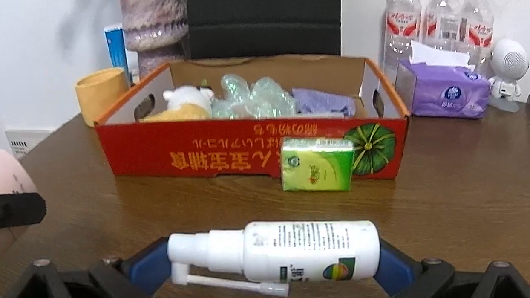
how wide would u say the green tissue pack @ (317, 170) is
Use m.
0.065 metres
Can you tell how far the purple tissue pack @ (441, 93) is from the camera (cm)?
41.2 centimetres
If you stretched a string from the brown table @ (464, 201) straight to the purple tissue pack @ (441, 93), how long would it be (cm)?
20.4 centimetres
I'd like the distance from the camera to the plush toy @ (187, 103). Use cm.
35.1 centimetres
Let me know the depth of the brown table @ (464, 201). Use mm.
277 millimetres
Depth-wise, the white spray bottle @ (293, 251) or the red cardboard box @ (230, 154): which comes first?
the white spray bottle
